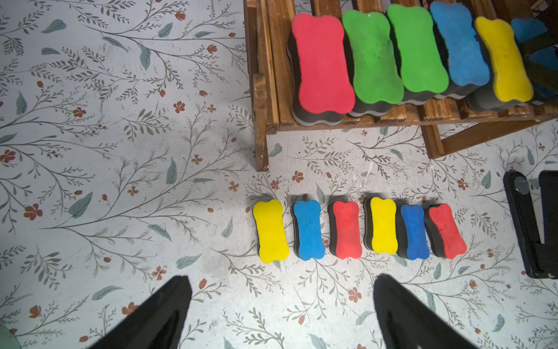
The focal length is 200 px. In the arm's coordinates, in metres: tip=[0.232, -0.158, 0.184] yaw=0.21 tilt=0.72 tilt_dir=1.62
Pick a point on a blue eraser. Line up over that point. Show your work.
Blue eraser: at (307, 210)
Spot straight below the gripper: (261, 249)
Error right in the image ~ 0.060 m
Error up in the image ~ 0.046 m
Image right, in the arm's axes = (cos(yaw), sin(yaw)) = (cos(0.21), sin(0.21)) = (0.978, 0.208)
Image up, in the arm's axes = (-sin(yaw), cos(yaw)) = (-0.208, 0.978)
Move = error right * image right + error up * image up = 0.060 * (0.978, 0.208) + 0.046 * (-0.208, 0.978) = (0.049, 0.057) m
Target = tip + move = (0.232, -0.158) + (0.049, 0.057) = (0.281, -0.101) m
Distance to move = sqrt(0.049**2 + 0.057**2) = 0.075 m
Already lined up (within 0.02 m)? 0.075 >= 0.02, so no
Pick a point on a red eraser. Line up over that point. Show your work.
Red eraser: at (326, 93)
Spot straight below the gripper: (261, 249)
Error right in the image ~ 0.031 m
Error up in the image ~ 0.102 m
Image right, in the arm's axes = (cos(yaw), sin(yaw)) = (cos(0.21), sin(0.21)) = (0.978, 0.208)
Image up, in the arm's axes = (-sin(yaw), cos(yaw)) = (-0.208, 0.978)
Move = error right * image right + error up * image up = 0.031 * (0.978, 0.208) + 0.102 * (-0.208, 0.978) = (0.009, 0.106) m
Target = tip + move = (0.232, -0.158) + (0.009, 0.106) = (0.241, -0.052) m
Distance to move = sqrt(0.009**2 + 0.106**2) = 0.106 m
Already lined up (within 0.02 m)? 0.106 >= 0.02, so no
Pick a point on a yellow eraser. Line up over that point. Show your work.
Yellow eraser: at (268, 211)
Spot straight below the gripper: (261, 249)
Error right in the image ~ 0.008 m
Error up in the image ~ 0.043 m
Image right, in the arm's axes = (cos(yaw), sin(yaw)) = (cos(0.21), sin(0.21)) = (0.978, 0.208)
Image up, in the arm's axes = (-sin(yaw), cos(yaw)) = (-0.208, 0.978)
Move = error right * image right + error up * image up = 0.008 * (0.978, 0.208) + 0.043 * (-0.208, 0.978) = (-0.001, 0.044) m
Target = tip + move = (0.232, -0.158) + (-0.001, 0.044) = (0.231, -0.114) m
Distance to move = sqrt((-0.001)**2 + 0.044**2) = 0.044 m
Already lined up (within 0.02 m)? 0.044 >= 0.02, so no
